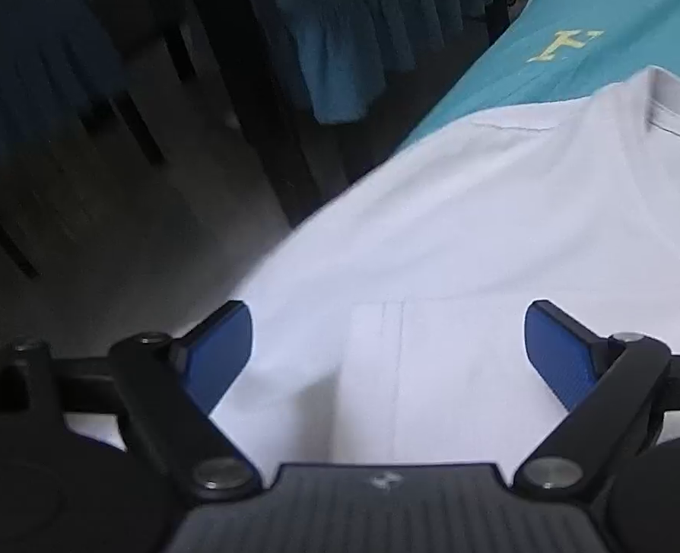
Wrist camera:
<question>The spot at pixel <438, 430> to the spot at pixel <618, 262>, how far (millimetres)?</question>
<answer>about 97 mm</answer>
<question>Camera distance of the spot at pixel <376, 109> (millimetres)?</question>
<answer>about 823 mm</answer>
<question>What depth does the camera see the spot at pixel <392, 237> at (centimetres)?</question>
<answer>about 24.7 cm</answer>
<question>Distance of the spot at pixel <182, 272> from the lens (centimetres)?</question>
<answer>about 84.5 cm</answer>
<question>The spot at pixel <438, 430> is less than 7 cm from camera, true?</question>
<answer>no</answer>
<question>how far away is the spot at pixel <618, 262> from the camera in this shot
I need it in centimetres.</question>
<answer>about 20.2 cm</answer>
